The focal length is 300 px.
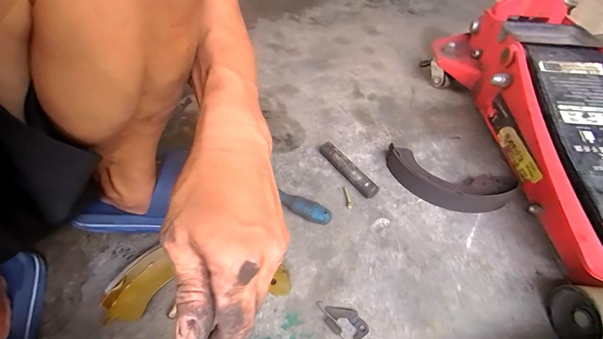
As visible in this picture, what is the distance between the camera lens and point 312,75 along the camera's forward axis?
0.710 meters

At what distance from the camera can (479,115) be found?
631mm

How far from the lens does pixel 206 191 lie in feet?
0.562

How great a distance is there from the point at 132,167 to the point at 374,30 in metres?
0.811

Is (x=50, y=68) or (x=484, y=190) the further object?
(x=484, y=190)

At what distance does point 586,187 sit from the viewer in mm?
400

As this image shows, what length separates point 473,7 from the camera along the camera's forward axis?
1.062 m

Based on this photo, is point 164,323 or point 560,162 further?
point 560,162

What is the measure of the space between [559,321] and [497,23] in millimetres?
530

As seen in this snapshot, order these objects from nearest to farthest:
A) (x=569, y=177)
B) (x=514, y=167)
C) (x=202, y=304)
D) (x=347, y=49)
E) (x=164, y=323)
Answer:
(x=202, y=304), (x=164, y=323), (x=569, y=177), (x=514, y=167), (x=347, y=49)

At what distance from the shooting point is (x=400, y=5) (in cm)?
102.5

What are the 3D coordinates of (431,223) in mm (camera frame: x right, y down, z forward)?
(197, 82, 451)

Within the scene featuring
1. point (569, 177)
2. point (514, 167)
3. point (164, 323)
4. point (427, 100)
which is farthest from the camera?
point (427, 100)

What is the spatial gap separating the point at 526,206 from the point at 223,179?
49.5 centimetres

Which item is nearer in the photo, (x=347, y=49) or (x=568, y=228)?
(x=568, y=228)

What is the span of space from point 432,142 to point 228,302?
51.9 cm

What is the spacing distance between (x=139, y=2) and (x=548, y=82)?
59.4 centimetres

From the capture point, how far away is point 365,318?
36.1 cm

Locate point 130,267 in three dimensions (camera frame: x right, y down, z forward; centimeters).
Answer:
(-20.3, 11.5, 35.1)

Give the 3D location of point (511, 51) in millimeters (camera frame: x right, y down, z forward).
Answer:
(367, -205, 523)

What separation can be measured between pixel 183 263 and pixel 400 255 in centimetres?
32.7

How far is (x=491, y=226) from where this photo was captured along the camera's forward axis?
452 millimetres

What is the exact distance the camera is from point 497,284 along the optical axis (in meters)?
0.389
